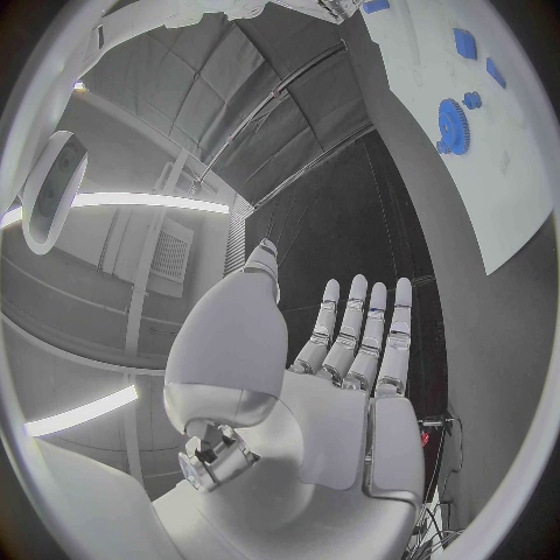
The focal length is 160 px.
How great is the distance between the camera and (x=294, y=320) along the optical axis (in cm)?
91.1

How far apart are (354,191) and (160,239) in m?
2.193

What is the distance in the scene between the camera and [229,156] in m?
1.109

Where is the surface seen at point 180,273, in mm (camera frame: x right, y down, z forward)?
(-1380, -81, 1860)

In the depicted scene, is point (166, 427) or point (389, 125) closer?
point (389, 125)

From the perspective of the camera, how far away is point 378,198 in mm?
713

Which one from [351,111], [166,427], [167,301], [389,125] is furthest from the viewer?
[167,301]

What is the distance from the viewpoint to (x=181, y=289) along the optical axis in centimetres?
184.8

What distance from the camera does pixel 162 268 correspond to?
1665 millimetres

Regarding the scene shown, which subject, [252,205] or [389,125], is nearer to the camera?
[389,125]

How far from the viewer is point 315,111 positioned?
828 millimetres

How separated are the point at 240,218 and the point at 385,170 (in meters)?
1.385

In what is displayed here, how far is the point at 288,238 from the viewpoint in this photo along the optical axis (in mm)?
1034

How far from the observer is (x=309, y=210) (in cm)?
96.9

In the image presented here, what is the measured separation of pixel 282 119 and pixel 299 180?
37.7 centimetres

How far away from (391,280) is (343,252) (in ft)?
0.912

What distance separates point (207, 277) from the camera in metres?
2.171

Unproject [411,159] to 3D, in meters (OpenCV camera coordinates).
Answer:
(0.333, -0.254, 0.284)

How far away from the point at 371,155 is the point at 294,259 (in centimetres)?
70.2

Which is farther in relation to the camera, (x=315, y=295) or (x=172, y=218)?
(x=172, y=218)

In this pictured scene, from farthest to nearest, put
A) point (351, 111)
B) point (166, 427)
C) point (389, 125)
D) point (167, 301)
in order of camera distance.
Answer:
1. point (167, 301)
2. point (166, 427)
3. point (351, 111)
4. point (389, 125)

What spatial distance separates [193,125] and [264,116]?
0.537 meters

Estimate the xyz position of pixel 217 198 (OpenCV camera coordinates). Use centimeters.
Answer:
(-122.0, -122.4, 264.9)
